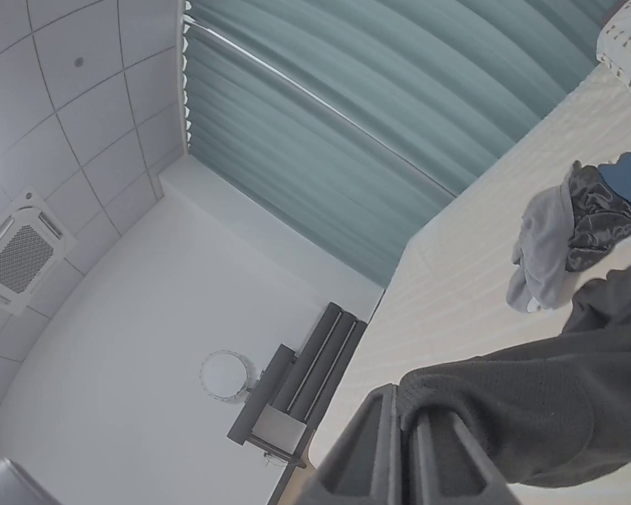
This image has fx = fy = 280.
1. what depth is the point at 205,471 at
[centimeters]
244 centimeters
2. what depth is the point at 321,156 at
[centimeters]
224 centimeters
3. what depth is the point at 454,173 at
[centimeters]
167 centimeters
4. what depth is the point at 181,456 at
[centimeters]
246 centimeters
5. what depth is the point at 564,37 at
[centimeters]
76 centimeters
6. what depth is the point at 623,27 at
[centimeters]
35 centimeters
